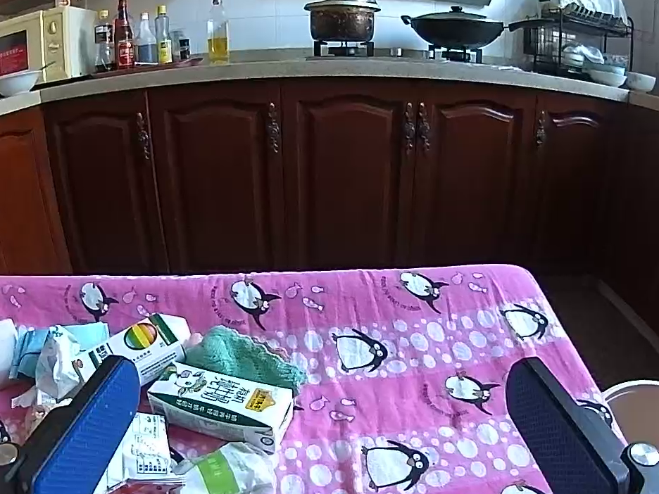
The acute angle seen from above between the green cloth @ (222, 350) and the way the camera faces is 73 deg.
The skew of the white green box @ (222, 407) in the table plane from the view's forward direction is 77 deg.
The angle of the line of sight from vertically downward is 64 deg.
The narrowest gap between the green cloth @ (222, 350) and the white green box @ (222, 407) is 10 mm.
